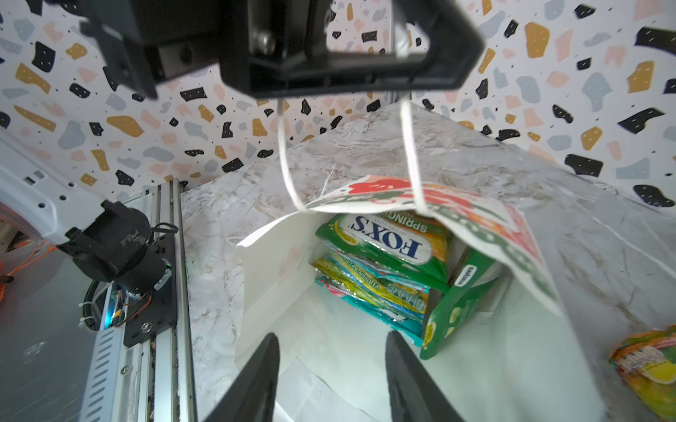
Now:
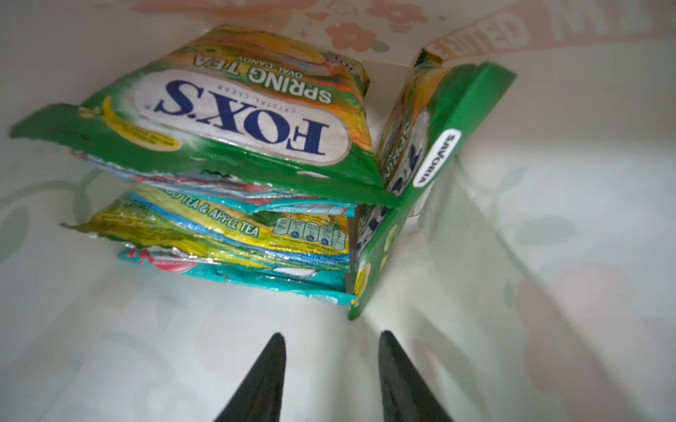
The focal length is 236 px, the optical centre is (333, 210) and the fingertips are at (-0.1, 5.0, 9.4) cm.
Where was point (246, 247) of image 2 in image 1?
[371, 293]
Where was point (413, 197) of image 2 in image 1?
[457, 291]
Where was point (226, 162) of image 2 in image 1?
[373, 254]
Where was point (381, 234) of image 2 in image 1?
[442, 308]
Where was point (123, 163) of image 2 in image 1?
[337, 246]
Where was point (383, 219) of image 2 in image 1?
[442, 299]
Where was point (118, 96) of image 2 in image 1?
[340, 220]
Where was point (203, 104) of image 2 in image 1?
[367, 227]
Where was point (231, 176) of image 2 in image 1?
[375, 261]
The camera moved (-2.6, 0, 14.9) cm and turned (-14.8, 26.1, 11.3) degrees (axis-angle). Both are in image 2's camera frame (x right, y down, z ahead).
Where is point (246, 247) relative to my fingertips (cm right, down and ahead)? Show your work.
In image 1: (371, 293)
Lens distortion: small, but non-square pixels can throw off triangulation
Depth ≈ 13.7 cm
Right of the camera ≈ -5.0 cm
Down from the camera ≈ 2.0 cm
Offset = (right, down, depth) − fingertips = (-5.0, 2.0, 13.7) − (-0.1, 5.0, 9.4) = (-4.9, -3.0, 4.3) cm
Between the fingers? no
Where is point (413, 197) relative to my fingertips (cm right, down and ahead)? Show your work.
In image 1: (457, 291)
Lens distortion: small
Corrected for the turn = (457, 291) rotated by (14.8, -26.1, -11.3) degrees = (343, 209)
Parallax in x = 343 − 413 = -70 px
Pixels from centre = 343 − 333 = 10 px
Depth = (focal length × move right − pixels from centre × move ahead) ÷ parallax = (236 × (-2.6) − 10 × 14.9) ÷ (-70) = (-613.6 − 149) ÷ (-70) = -762.6 ÷ (-70) = 10.9 cm
Right of the camera = (x − centre x) × depth ÷ focal length = (413 − 333) × 10.9 ÷ 236 = 3.7 cm
Down from the camera = (y − centre y) × depth ÷ focal length = (197 − 210) × 10.9 ÷ 236 = -0.6 cm
Offset = (right, down, depth) − fingertips = (3.7, -0.6, 10.9) − (-0.1, 5.0, 9.4) = (3.8, -5.6, 1.5) cm
Between the fingers? no
